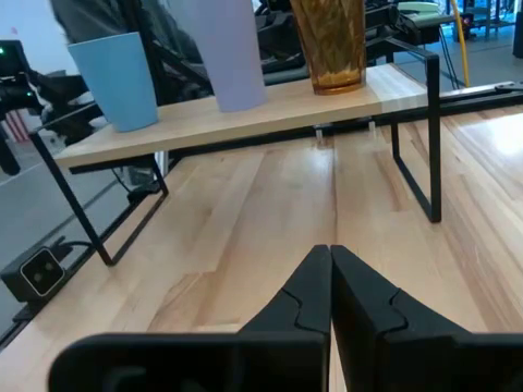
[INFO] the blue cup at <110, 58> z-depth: 37.3cm
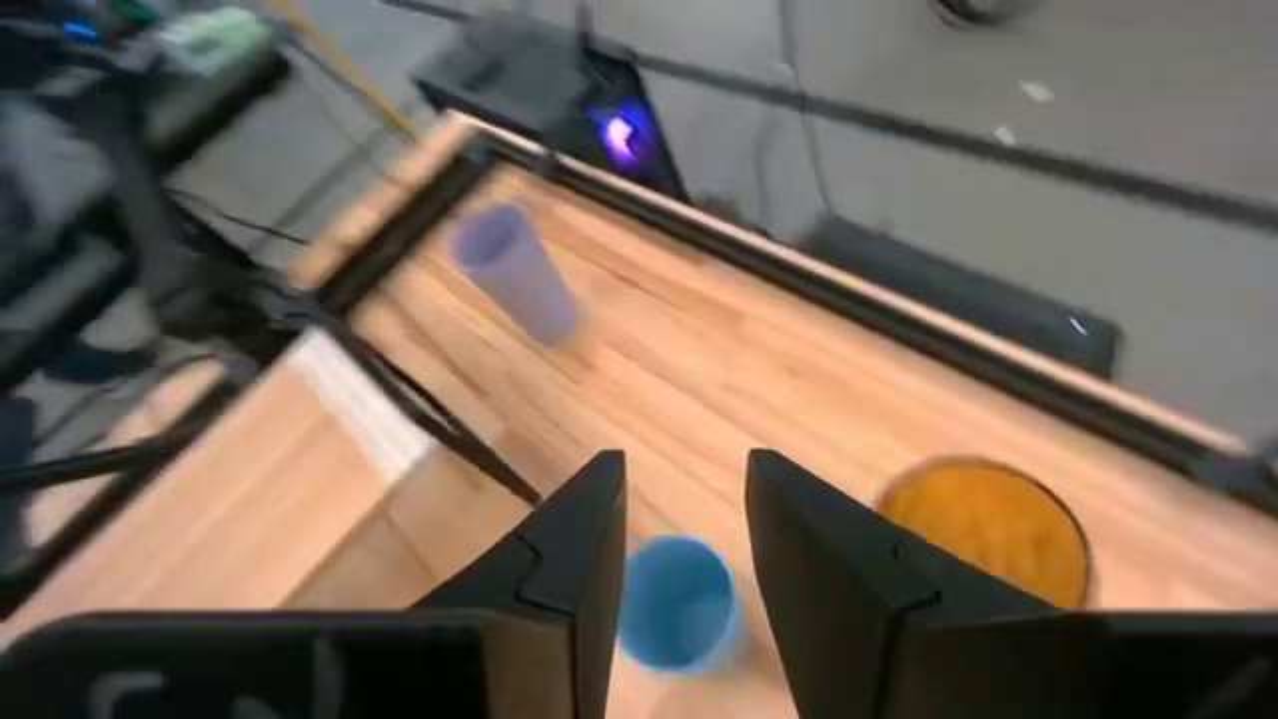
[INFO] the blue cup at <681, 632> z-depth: 45.6cm
